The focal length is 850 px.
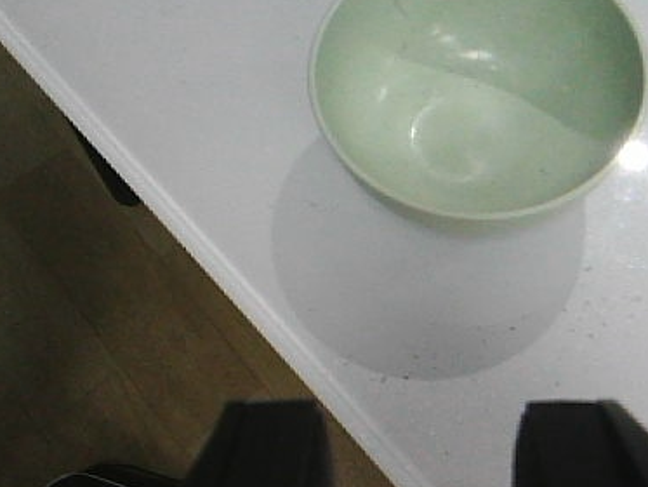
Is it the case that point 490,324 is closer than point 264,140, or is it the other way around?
point 490,324

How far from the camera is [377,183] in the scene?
0.318 metres

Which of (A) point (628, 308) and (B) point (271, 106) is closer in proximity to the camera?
(A) point (628, 308)

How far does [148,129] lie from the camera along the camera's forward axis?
1.340 feet

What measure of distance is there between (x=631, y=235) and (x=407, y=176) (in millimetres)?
100

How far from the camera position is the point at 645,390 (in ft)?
1.095

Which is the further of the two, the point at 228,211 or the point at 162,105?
the point at 162,105

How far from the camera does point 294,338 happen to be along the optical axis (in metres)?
0.360

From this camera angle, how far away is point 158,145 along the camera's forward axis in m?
0.404

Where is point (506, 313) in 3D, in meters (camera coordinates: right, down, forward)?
(0.076, 0.029, 0.353)

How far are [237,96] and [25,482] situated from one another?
886 mm

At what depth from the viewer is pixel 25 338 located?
48.07 inches

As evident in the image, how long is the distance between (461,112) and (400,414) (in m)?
0.138

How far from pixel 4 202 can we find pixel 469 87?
1066 mm

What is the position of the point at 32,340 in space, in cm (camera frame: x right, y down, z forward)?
(-39.6, 13.1, 121.9)

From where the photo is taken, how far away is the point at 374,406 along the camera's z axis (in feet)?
1.130

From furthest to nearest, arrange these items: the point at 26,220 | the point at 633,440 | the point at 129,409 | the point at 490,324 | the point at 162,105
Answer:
the point at 26,220 → the point at 129,409 → the point at 162,105 → the point at 490,324 → the point at 633,440

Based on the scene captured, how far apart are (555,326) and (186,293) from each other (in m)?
0.917

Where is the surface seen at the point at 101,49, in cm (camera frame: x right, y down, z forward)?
(-10.7, -9.4, 43.0)

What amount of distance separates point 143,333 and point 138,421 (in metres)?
0.121

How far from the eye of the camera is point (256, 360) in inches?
45.99

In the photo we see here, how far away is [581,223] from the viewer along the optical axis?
0.365m

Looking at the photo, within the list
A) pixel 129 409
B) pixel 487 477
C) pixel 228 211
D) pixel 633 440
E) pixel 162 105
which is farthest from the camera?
pixel 129 409
